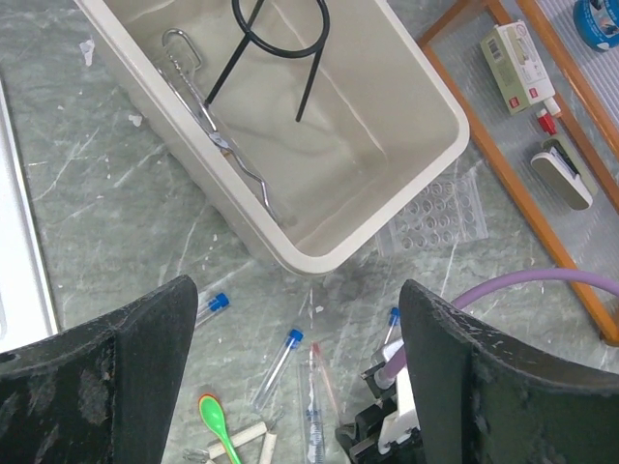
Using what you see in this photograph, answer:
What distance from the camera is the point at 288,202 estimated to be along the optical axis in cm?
44.1

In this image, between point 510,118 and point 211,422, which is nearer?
point 211,422

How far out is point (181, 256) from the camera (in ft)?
1.293

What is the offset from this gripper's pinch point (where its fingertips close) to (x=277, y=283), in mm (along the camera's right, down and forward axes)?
(-28, 34, 274)

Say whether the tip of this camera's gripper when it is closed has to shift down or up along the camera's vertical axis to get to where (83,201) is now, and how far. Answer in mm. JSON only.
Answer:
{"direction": "up", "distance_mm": 45}

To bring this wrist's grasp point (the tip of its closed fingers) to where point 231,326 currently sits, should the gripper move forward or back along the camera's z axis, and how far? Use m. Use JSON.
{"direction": "forward", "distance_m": 0.250}

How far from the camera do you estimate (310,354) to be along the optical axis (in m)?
0.423

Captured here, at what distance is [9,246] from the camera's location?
334mm

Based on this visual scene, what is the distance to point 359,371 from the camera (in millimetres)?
438

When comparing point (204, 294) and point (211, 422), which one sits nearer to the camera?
point (211, 422)

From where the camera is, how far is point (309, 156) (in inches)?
18.10

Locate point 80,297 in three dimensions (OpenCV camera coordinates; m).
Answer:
(-0.196, 0.056, 0.357)

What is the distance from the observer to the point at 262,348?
0.406 m

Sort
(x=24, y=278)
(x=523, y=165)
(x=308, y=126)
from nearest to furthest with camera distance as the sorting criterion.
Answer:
(x=24, y=278)
(x=308, y=126)
(x=523, y=165)

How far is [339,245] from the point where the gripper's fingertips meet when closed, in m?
0.148

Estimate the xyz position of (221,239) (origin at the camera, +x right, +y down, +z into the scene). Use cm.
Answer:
(-8.6, 0.7, 41.1)

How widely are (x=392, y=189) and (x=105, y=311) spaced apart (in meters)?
0.268

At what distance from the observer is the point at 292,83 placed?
0.469 meters

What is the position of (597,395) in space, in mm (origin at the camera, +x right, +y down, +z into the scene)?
(31, 18, 44)

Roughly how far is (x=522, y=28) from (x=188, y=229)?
507mm

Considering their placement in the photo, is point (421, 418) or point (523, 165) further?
point (523, 165)

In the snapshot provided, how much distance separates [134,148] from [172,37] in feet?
0.408

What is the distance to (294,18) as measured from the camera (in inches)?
16.72

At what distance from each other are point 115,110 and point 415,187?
28.7 centimetres

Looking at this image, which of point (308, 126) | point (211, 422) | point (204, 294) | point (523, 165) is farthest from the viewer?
point (523, 165)

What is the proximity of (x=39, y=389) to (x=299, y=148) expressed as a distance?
412 millimetres

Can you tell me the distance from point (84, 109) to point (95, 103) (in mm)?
11
